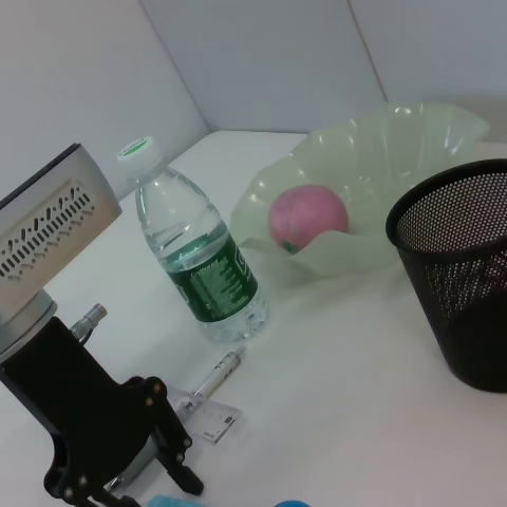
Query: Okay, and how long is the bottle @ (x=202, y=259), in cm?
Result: 18.3 centimeters
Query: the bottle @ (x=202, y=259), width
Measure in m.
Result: 0.059 meters
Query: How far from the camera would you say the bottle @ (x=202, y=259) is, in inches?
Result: 19.1 inches
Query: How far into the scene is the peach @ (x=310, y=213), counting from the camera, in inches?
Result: 20.9 inches
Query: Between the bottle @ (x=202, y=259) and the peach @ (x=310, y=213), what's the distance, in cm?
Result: 10.9 centimeters
